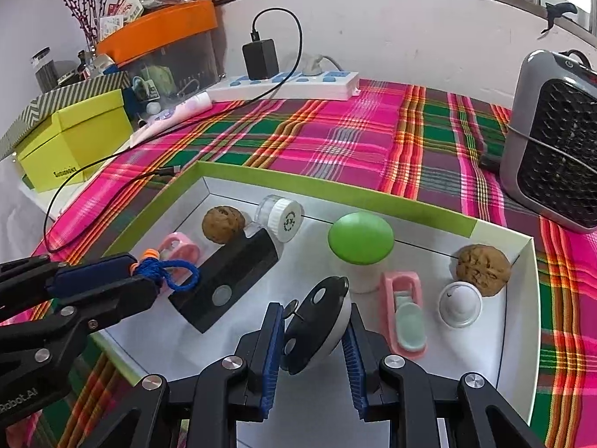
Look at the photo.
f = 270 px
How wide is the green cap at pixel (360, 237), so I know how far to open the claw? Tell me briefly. Just about 33 millimeters.
